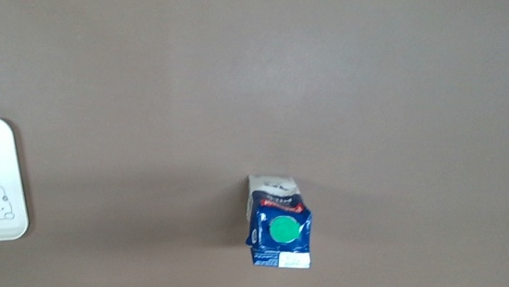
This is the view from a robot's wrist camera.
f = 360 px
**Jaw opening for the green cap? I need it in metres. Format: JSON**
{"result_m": 0.035}

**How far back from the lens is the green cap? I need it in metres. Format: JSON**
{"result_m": 0.429}

